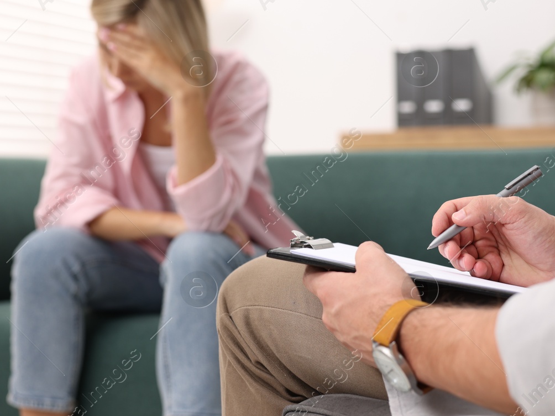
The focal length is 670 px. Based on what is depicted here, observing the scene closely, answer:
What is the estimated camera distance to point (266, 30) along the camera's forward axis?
3145mm

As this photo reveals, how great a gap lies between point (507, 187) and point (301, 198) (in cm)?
92

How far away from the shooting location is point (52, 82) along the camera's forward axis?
2.73m

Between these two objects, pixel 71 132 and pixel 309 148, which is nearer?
pixel 71 132

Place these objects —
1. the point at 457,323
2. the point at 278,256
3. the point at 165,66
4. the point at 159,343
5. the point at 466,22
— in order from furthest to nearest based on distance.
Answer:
1. the point at 466,22
2. the point at 165,66
3. the point at 159,343
4. the point at 278,256
5. the point at 457,323

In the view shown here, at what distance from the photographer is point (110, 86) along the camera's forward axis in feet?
4.86

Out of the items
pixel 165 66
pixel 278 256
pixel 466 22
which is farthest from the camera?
pixel 466 22

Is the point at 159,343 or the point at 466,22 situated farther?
the point at 466,22

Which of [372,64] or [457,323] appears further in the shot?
[372,64]

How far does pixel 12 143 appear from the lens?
2552 millimetres

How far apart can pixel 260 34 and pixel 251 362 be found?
261 centimetres

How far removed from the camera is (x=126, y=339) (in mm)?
1263

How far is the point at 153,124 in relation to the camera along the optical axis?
152cm

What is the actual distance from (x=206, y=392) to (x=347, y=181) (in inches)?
26.1

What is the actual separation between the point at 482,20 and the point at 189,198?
190 centimetres

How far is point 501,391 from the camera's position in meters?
0.47

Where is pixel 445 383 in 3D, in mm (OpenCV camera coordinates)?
(126, 132, 506)

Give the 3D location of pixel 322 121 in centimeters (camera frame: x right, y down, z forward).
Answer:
(21, -40, 306)

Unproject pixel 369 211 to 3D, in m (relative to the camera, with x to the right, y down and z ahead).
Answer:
(0.21, 0.01, 1.55)

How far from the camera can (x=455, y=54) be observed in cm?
241

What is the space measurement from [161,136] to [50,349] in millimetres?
528

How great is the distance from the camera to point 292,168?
1.70m

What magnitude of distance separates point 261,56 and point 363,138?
0.87 meters
